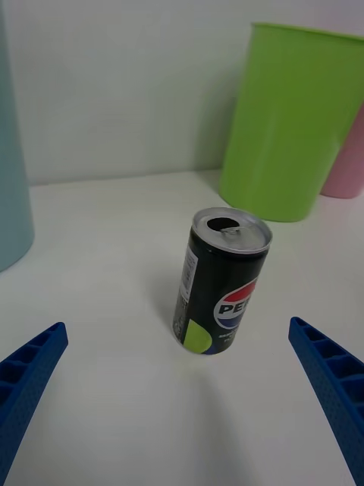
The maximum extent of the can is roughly 0.113 metres.
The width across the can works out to 0.049 metres.
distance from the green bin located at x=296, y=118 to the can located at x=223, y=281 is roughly 0.257 metres
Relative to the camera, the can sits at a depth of 0.186 metres.
